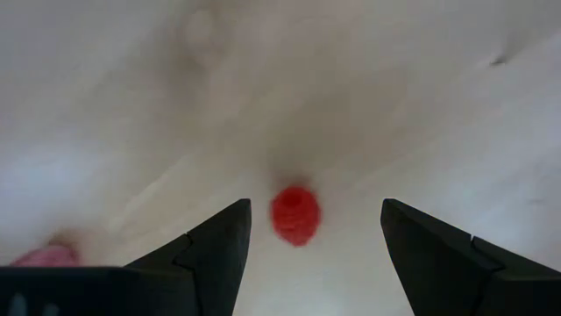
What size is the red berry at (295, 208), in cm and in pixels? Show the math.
Actual size: about 2.7 cm
Edges: (295, 185), (295, 246)
Apparent size = 246 - 185 = 61 px
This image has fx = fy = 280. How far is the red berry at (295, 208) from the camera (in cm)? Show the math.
Distance from the camera = focal length * actual size / apparent size = 280 * 2.7 / 61 = 12.4 cm
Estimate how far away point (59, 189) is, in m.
0.136
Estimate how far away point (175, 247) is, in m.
0.066
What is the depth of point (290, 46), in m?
0.113
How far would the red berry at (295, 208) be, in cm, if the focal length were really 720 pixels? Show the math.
Distance from the camera = focal length * actual size / apparent size = 720 * 2.7 / 61 = 31.9 cm
